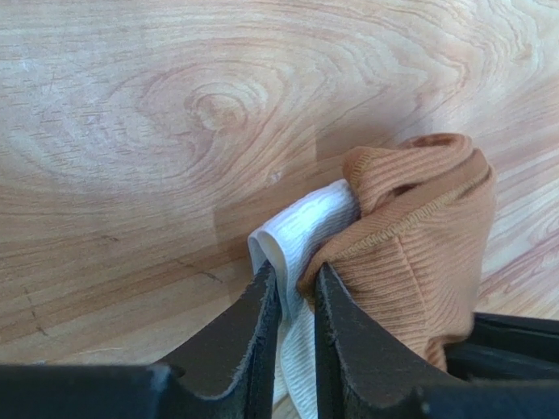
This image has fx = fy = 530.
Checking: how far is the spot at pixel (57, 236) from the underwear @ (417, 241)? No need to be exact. 3 in.
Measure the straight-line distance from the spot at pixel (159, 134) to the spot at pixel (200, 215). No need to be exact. 1 in.
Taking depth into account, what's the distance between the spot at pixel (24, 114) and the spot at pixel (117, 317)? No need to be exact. 2 in.
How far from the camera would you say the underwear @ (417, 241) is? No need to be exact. 5 in.
